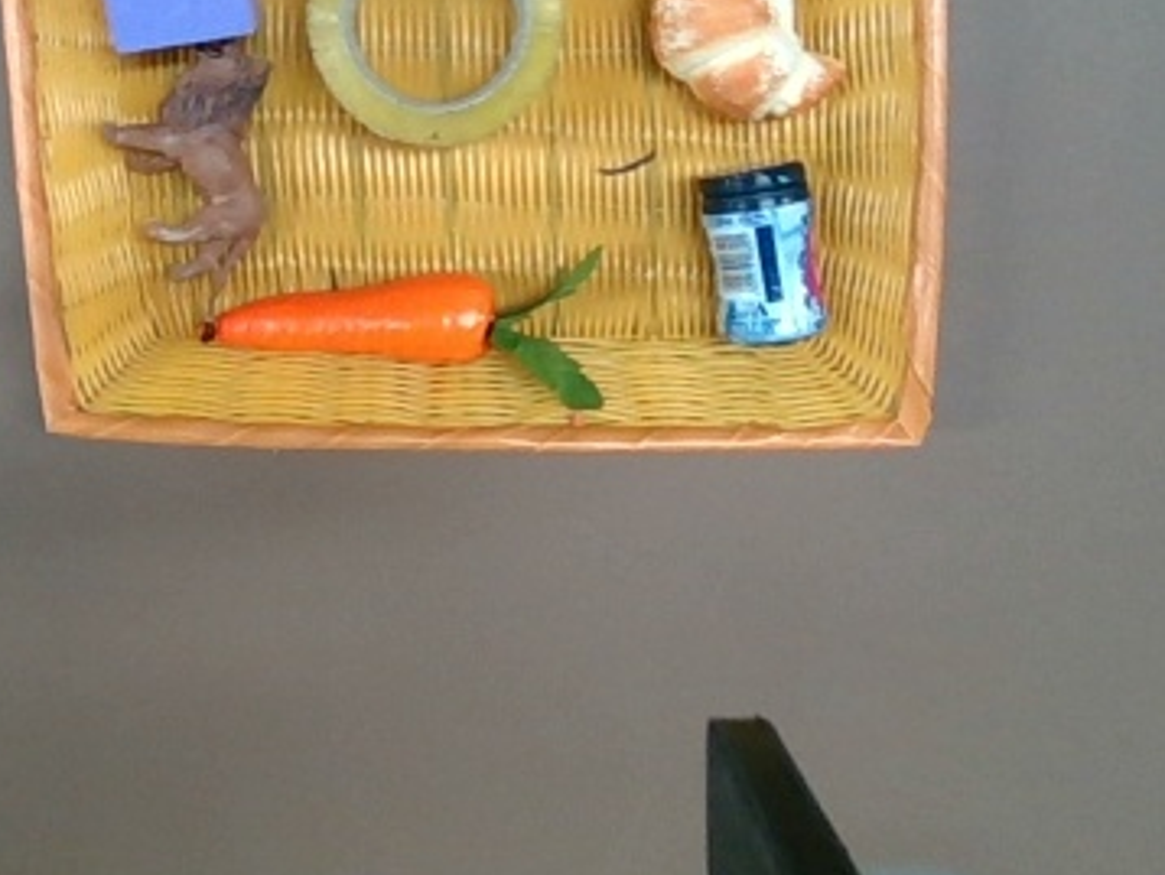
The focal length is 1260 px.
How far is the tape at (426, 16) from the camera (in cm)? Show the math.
Actual size ≈ 11.1 cm
Opposite edges: (310, 16), (561, 16)
Apparent size = 561 - 310 = 251 px
Depth = focal length · actual size / apparent size = 1260 · 11.1 / 251 = 55.7 cm
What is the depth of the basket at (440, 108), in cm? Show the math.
Actual size ≈ 39.2 cm
Opposite edges: (14, 108), (942, 108)
Apparent size = 942 - 14 = 928 px
Depth = focal length · actual size / apparent size = 1260 · 39.2 / 928 = 53.2 cm
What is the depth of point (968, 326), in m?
0.604
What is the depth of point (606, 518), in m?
0.624
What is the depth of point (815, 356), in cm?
59.0
